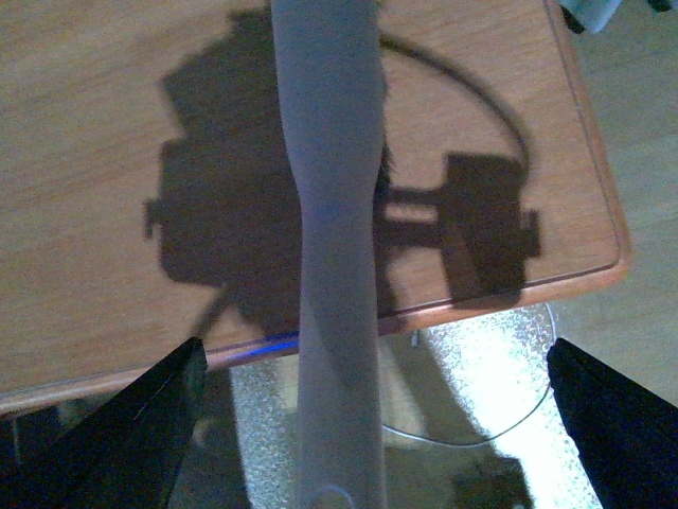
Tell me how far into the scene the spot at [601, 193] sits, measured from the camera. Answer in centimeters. 16.6 cm
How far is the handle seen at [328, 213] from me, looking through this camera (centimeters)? 14.1 cm
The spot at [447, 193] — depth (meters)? 0.178 m
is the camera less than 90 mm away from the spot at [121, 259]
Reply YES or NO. NO
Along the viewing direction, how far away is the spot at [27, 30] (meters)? 0.235 m
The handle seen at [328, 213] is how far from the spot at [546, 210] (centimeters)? 9.2 cm
